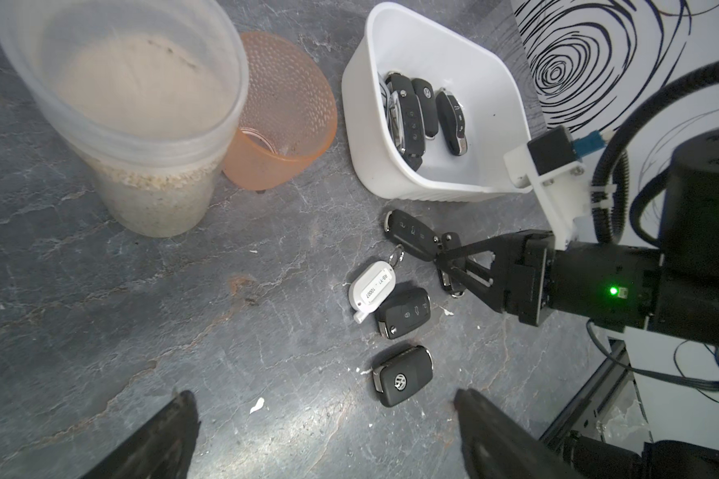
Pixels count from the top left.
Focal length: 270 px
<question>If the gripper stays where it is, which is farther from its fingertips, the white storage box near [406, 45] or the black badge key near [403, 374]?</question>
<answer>white storage box</answer>
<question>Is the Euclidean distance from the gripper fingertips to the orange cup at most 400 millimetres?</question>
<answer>yes</answer>
